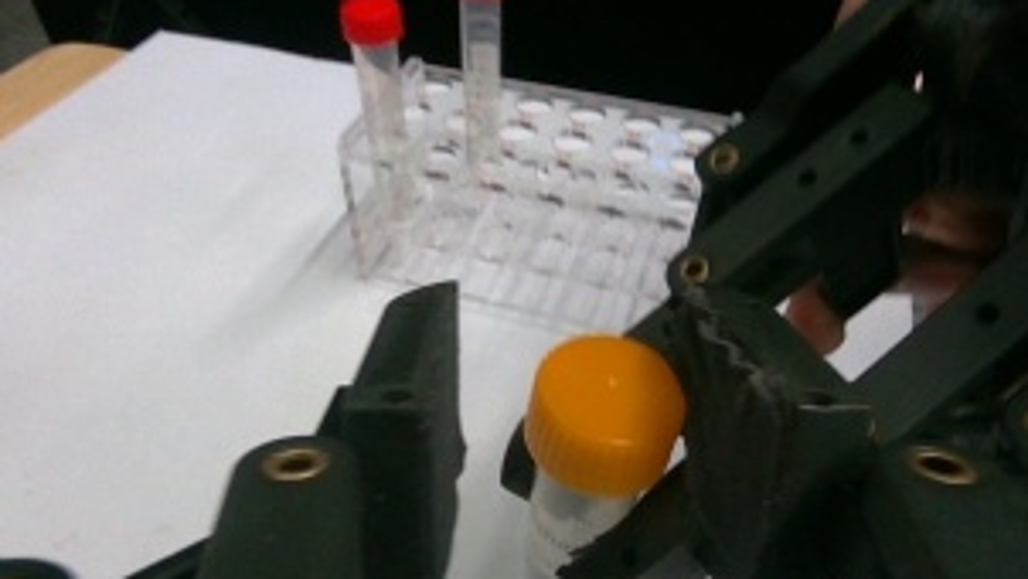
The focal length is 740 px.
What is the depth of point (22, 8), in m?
1.97
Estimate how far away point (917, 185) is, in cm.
13.0
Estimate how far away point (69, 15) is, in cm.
129.1
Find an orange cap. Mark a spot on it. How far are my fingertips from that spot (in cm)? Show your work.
Where the fingertips would meet: at (567, 370), depth ≈ 11.4 cm
Orange cap: at (607, 403), depth ≈ 9.8 cm
Forward = object depth - fingertip depth = 9.8 - 11.4 = -1.6 cm
Right of the fingertips ≈ 0.4 cm
Down from the fingertips ≈ 0.3 cm
Straight-line distance = √(forward² + right² + down²) = √((-1.6)² + 0.4² + 0.3²) = 1.7 cm
